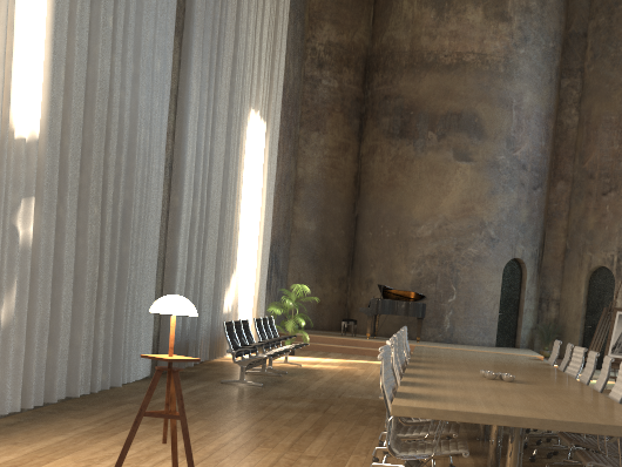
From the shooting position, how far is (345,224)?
27.1 m

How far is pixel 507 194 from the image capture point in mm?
25617

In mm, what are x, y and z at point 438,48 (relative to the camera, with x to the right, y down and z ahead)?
(3123, -4450, 25777)

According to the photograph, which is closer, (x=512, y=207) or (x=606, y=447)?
(x=606, y=447)

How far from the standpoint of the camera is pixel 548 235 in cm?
2700

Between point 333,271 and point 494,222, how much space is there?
4.33 metres

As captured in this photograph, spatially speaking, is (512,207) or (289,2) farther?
(512,207)

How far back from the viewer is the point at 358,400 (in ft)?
43.2

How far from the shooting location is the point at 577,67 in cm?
2720

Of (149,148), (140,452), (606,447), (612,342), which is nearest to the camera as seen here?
(606,447)

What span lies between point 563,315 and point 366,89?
7801 mm

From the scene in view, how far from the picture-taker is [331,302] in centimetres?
2672

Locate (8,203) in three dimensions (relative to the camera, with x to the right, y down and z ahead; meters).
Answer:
(-2.42, -0.22, 8.78)

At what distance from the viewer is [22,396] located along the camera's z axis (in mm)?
9326

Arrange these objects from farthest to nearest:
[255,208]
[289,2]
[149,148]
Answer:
[289,2] → [255,208] → [149,148]

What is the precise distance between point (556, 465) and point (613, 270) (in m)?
18.0

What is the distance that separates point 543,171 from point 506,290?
10.6 feet

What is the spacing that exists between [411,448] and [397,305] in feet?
58.0

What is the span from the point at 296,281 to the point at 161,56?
13464 mm

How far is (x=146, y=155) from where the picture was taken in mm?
12516

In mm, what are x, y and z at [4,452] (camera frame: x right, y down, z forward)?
(-2219, 1591, 7603)

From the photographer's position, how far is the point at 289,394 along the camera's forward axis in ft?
43.3

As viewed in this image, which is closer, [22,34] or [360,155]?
[22,34]
